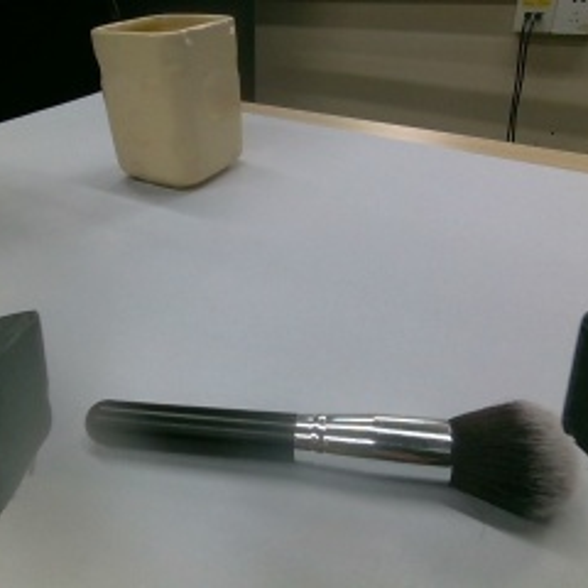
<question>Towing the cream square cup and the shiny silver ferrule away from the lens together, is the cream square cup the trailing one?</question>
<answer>No</answer>
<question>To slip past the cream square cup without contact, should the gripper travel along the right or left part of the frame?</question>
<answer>Right</answer>
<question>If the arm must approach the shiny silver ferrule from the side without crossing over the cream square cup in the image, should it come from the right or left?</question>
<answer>Right</answer>
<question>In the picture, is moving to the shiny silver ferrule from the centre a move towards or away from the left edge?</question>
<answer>Away from</answer>
